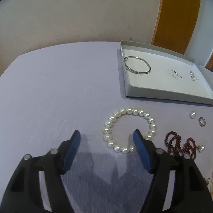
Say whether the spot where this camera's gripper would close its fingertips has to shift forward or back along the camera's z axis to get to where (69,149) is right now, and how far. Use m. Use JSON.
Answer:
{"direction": "back", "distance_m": 0.048}

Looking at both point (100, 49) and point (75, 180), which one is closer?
point (75, 180)

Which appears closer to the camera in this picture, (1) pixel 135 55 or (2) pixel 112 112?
(2) pixel 112 112

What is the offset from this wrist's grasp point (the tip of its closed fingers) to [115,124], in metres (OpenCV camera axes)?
(0.011, -0.010, 0.010)

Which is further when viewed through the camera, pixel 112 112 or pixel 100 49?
pixel 100 49

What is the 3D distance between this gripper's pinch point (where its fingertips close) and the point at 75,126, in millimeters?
47

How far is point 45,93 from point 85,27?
0.928 ft

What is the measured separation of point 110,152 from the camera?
4.67 inches

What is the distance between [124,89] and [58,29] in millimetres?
355

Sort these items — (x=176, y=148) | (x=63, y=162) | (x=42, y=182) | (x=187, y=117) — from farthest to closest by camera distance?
(x=187, y=117), (x=176, y=148), (x=42, y=182), (x=63, y=162)

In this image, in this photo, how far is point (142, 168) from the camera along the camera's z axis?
105 millimetres

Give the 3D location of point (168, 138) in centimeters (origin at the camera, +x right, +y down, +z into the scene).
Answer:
(9.4, 4.8, 12.6)

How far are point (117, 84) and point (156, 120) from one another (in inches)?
3.73

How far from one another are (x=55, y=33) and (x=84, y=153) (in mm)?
419

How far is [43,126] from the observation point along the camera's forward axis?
0.133 m

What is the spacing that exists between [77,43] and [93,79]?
0.216 meters

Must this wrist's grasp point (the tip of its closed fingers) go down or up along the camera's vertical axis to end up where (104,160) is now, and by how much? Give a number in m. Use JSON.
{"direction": "down", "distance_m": 0.032}

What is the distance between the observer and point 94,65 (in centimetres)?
21.5

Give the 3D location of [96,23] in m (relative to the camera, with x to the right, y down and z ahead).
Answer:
(-0.037, -0.292, 0.261)

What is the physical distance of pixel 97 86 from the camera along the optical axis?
7.00 inches

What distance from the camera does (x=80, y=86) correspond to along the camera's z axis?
0.586 ft

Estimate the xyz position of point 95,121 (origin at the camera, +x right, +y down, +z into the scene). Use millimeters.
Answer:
(-15, 22, 141)

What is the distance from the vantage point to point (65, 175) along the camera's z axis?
9.8 centimetres

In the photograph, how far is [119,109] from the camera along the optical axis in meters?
0.152

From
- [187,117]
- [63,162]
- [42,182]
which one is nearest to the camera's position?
[63,162]

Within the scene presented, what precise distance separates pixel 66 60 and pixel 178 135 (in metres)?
0.295

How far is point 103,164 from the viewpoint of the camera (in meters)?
0.110
